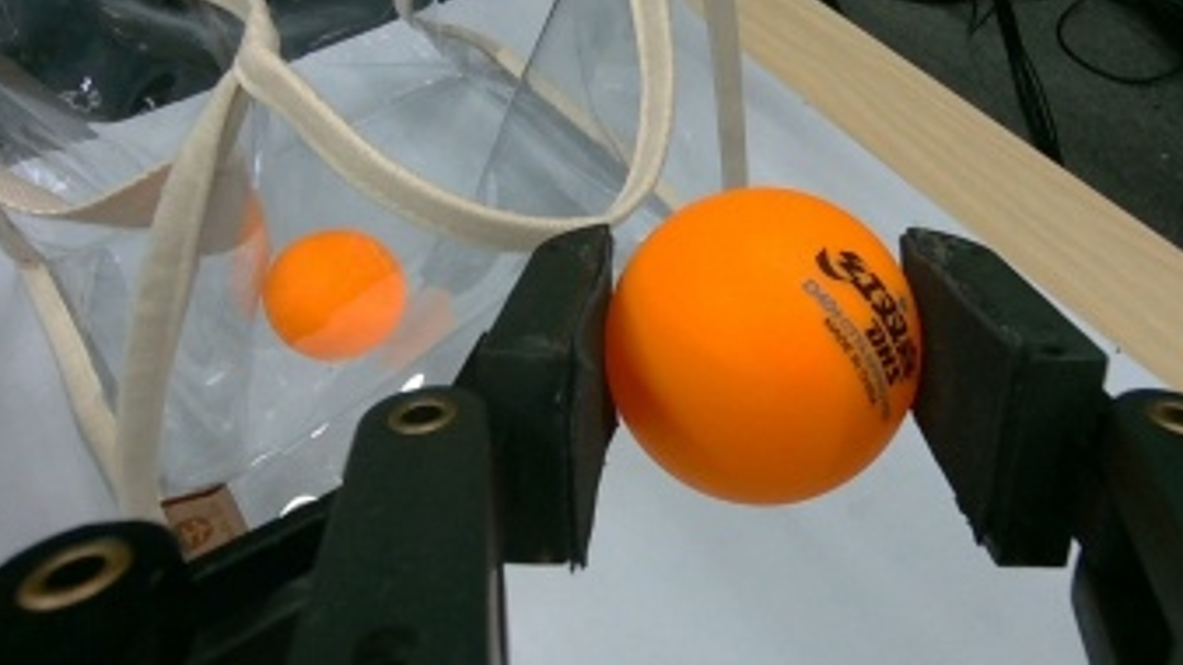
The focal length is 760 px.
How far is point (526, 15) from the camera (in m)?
0.46
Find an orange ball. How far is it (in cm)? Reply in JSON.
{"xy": [334, 285], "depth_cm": 22.0}
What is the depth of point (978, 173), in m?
0.43
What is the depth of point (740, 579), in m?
0.27
